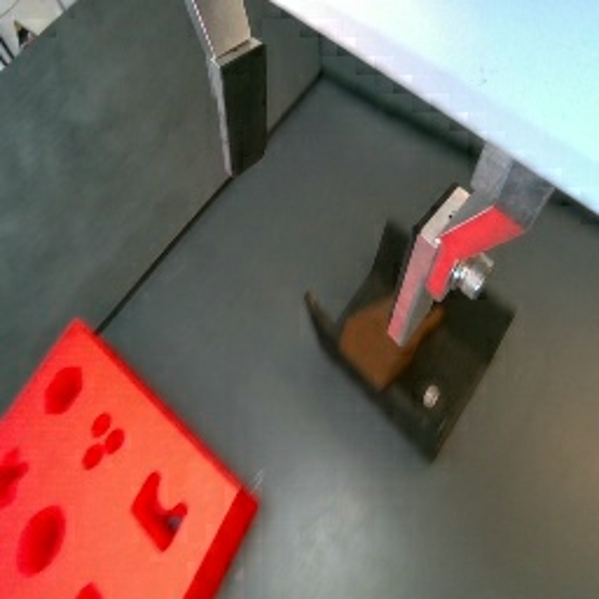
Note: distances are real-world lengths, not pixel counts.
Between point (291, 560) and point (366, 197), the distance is 10.9 inches.
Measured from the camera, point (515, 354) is 11.8 inches away.
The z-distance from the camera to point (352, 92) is 18.5 inches.
